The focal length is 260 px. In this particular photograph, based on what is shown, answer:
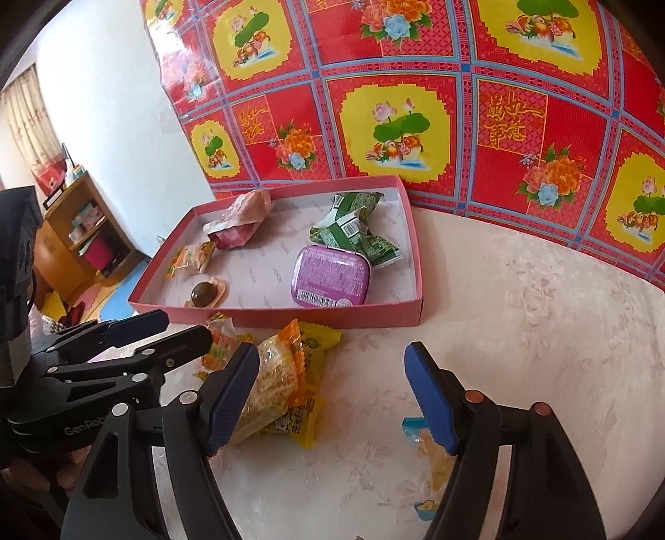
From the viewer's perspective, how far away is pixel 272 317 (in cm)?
17.6

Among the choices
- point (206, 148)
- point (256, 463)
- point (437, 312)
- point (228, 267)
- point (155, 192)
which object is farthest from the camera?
point (155, 192)

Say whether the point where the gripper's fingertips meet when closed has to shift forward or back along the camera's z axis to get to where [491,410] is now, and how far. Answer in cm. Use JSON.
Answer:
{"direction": "back", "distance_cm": 6.7}

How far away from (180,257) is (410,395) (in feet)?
0.849

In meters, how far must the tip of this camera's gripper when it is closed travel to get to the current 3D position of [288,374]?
0.028

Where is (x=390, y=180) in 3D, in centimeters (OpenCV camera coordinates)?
(6.2, -10.7, 26.1)

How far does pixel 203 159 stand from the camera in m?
0.374

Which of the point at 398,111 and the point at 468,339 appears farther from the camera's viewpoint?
the point at 398,111

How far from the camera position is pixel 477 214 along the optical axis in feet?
0.781

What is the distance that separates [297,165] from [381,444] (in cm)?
31.4

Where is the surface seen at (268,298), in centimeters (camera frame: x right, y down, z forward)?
(-5.5, 1.7, 21.4)

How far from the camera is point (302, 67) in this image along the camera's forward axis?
0.197 metres

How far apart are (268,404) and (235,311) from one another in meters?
0.082

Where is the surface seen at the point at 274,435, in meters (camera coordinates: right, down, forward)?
(-0.037, 0.099, 0.137)

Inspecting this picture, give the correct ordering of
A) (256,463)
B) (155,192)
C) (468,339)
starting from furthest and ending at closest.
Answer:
1. (155,192)
2. (468,339)
3. (256,463)

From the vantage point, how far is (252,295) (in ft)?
0.719

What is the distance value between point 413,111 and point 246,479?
31.9 cm

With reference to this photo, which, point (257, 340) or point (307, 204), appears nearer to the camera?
point (257, 340)

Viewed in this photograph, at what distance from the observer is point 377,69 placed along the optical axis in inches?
6.79

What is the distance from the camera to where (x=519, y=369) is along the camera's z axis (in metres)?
0.131

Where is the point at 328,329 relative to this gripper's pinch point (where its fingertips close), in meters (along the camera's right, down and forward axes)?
(-0.005, -0.002, 0.040)

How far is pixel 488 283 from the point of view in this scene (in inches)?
7.18

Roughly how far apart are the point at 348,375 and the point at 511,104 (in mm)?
253

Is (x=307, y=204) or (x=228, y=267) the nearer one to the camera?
(x=228, y=267)

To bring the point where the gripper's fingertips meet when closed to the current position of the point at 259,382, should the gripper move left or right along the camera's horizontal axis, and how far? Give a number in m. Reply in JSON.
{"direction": "left", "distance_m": 0.040}

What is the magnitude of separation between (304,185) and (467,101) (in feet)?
0.656

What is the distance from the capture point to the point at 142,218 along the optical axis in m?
0.824
